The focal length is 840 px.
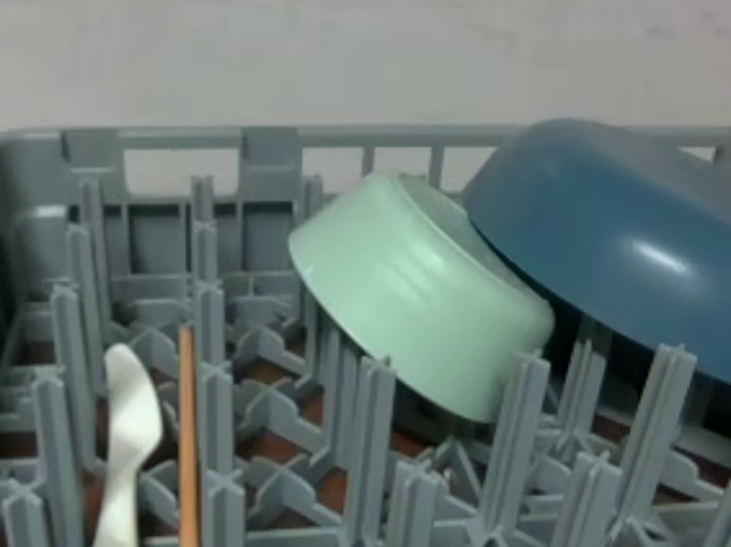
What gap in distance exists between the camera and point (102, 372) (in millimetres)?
376

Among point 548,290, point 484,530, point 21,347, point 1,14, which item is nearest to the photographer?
point 484,530

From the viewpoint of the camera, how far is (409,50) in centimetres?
57.4

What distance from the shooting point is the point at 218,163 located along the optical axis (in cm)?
50.1

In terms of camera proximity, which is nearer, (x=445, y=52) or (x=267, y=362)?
(x=267, y=362)

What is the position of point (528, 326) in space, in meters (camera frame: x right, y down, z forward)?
(0.061, 0.021, 0.325)

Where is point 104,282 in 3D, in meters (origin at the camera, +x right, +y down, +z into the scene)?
(-0.133, 0.005, 0.415)

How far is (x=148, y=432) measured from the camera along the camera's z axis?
32.6 cm

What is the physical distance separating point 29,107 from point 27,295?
18.9cm

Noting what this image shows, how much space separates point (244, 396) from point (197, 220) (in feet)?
0.305

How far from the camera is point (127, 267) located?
458 millimetres

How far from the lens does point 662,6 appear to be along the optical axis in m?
0.583

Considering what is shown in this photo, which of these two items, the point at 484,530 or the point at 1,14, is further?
the point at 1,14

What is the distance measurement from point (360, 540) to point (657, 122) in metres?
0.431

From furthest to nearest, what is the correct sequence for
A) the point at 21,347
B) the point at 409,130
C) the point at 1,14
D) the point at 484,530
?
the point at 1,14, the point at 409,130, the point at 21,347, the point at 484,530

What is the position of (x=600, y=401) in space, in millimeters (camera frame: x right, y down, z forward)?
(103, 57, 380)

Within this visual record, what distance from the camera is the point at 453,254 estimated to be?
319mm

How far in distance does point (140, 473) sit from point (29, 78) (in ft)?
1.136

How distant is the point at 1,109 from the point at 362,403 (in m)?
0.405

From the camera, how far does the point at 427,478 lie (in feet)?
0.753

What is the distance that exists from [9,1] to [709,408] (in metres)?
0.472

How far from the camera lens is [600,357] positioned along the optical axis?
356 mm

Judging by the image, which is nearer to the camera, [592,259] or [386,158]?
[592,259]
